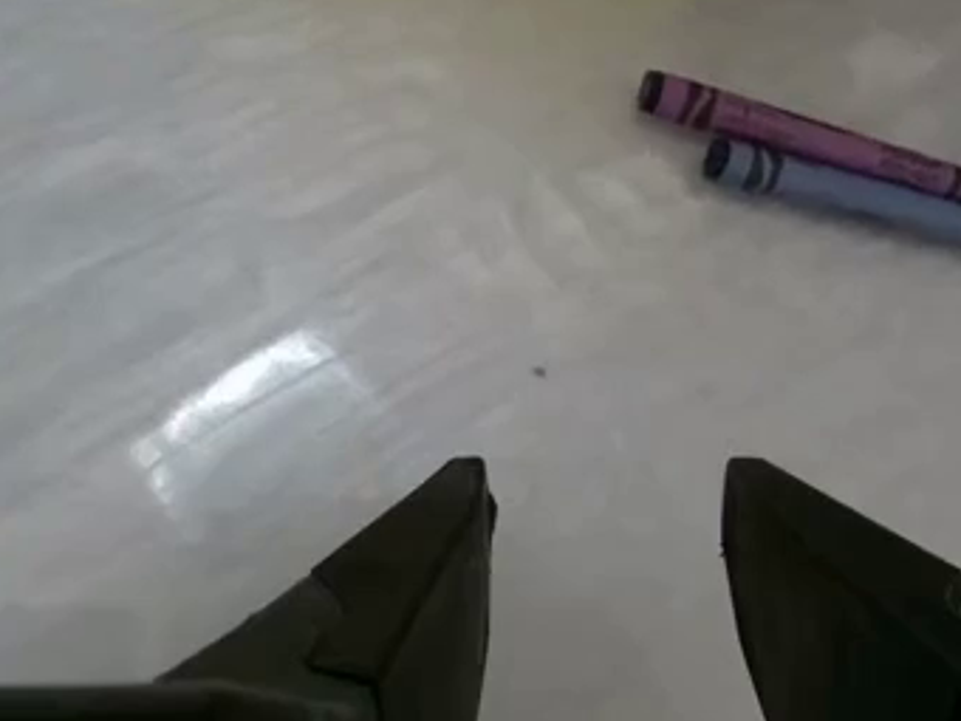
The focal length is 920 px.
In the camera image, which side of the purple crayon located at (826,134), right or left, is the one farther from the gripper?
right
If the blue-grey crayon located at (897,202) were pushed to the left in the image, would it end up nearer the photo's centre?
yes
